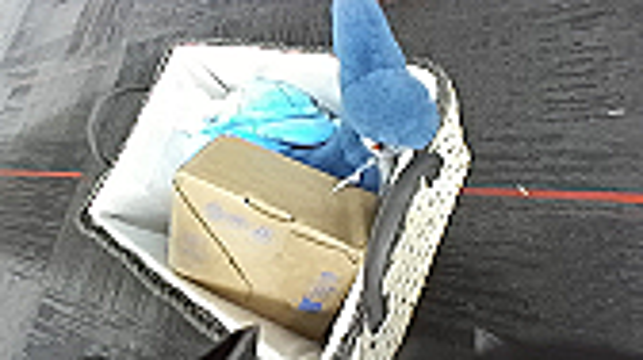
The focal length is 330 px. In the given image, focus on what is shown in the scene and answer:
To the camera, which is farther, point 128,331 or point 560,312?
point 128,331

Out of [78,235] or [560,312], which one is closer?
[560,312]

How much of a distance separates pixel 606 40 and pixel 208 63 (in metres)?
0.488

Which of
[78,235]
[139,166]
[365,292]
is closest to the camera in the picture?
[365,292]

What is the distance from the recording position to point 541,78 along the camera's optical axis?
401 mm

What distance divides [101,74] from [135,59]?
0.133 m

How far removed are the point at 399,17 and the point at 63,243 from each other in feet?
2.663

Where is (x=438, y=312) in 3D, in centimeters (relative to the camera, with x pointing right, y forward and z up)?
(14.1, 37.2, -14.4)

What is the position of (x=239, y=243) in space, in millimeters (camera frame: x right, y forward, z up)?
(-62, 283, -51)

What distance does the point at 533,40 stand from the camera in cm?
41.8

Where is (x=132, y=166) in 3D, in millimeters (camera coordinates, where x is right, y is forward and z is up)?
(-245, 453, 22)

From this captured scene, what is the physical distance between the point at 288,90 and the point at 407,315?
0.290 meters

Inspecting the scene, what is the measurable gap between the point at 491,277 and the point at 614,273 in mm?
104

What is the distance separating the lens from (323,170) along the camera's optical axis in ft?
1.145

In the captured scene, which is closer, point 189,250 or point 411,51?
point 189,250

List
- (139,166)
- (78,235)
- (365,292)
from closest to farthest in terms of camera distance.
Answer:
(365,292) < (139,166) < (78,235)

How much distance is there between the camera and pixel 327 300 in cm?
28.6

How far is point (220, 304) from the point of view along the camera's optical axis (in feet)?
1.029

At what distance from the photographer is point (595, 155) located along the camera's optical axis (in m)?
0.352

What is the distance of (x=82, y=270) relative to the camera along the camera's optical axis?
669 mm

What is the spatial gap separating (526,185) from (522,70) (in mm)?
150

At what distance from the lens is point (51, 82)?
3.340ft

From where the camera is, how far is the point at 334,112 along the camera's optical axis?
0.414 meters
